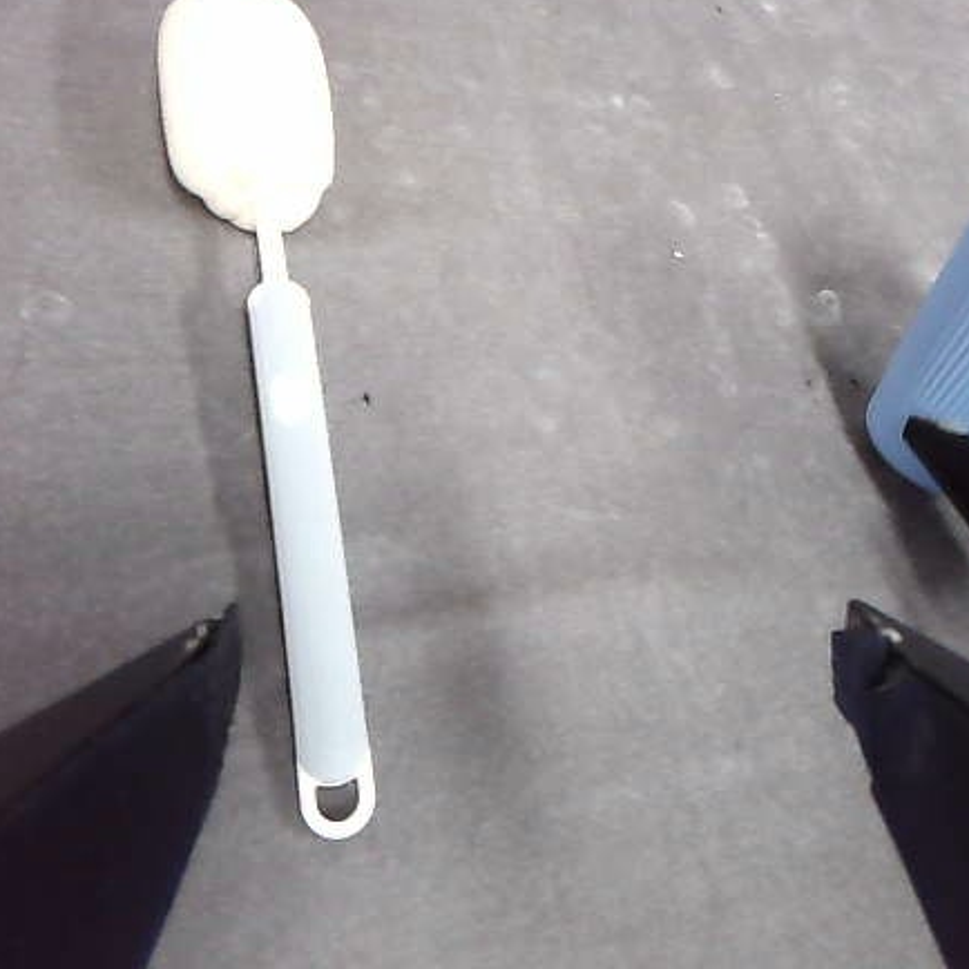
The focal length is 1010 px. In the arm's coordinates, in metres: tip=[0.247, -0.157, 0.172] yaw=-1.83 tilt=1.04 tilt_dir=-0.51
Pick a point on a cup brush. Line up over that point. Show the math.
Cup brush: at (293, 414)
Spot straight below the gripper: (298, 900)
Offset right in the picture ≈ -0.024 m
Offset up in the picture ≈ 0.125 m
Picture right, in the arm's axes = (cos(yaw), sin(yaw)) = (cos(-1.83), sin(-1.83)) = (-0.256, -0.967)
Picture up, in the arm's axes = (-sin(yaw), cos(yaw)) = (0.967, -0.256)
Move = offset right × picture right + offset up × picture up = -0.024 × (-0.256, -0.967) + 0.125 × (0.967, -0.256) = (0.127, -0.009) m
New position = tip + move = (0.247, -0.157) + (0.127, -0.009) = (0.374, -0.166) m
Distance to move = √(0.127² + (-0.009)²) = 0.127 m
Lined up already (within 0.02 m)? 0.127 ≥ 0.02, so no
